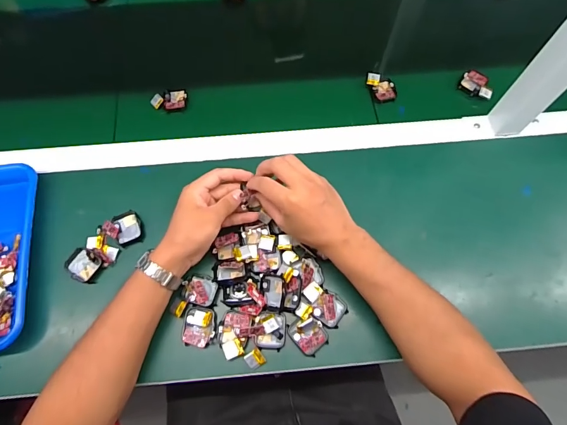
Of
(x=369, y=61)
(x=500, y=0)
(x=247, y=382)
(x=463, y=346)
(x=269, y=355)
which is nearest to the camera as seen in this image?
(x=463, y=346)

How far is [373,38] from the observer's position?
1046mm

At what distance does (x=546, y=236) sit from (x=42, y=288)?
669 millimetres

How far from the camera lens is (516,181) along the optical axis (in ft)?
1.723

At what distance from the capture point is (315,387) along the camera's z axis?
1.983 feet

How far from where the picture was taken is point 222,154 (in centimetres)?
55.5

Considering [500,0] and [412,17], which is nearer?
[500,0]

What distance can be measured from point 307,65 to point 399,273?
89.7cm

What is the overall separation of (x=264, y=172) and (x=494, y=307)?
34.0 cm

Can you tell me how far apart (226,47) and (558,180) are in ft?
2.879

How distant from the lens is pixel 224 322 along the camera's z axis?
0.448m

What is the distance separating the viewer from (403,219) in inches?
20.23

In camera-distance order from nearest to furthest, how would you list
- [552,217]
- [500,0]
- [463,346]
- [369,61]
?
1. [463,346]
2. [552,217]
3. [500,0]
4. [369,61]

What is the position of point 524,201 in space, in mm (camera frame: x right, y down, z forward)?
(340, -16, 515)

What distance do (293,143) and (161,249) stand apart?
0.261m

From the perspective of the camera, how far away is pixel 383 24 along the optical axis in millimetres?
1013

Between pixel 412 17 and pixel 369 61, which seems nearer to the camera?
pixel 412 17

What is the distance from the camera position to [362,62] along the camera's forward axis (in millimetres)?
1093

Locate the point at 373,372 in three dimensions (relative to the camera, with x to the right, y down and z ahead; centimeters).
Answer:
(16.5, 29.3, 66.8)

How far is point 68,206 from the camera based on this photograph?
50.6cm

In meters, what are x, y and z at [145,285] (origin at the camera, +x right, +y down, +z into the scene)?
(-0.155, 0.082, 0.412)

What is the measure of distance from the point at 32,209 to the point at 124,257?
13.6cm

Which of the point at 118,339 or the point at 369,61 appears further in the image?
the point at 369,61
